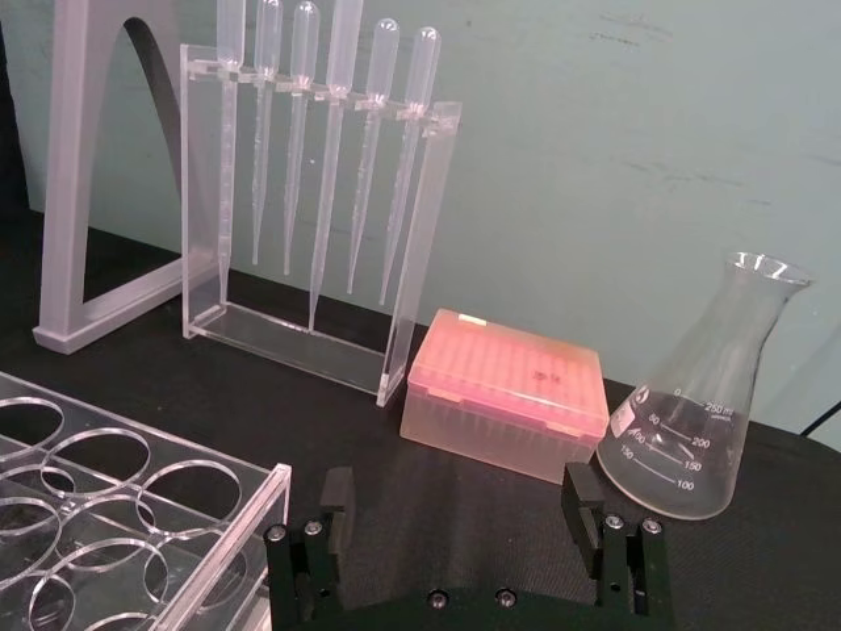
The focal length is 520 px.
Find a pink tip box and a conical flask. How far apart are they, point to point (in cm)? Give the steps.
Pink tip box: at (506, 395), depth ≈ 29.3 cm
Conical flask: at (694, 409), depth ≈ 28.7 cm
Offset across the image ≈ 10.4 cm
Depth offset = 29.3 - 28.7 = 0.6 cm
Distance = √(offset across the image² + depth offset²) = √(10.4² + 0.6²) = 10.4 cm
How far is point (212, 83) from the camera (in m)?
0.295
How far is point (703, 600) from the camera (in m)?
0.263
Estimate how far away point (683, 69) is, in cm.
58.0
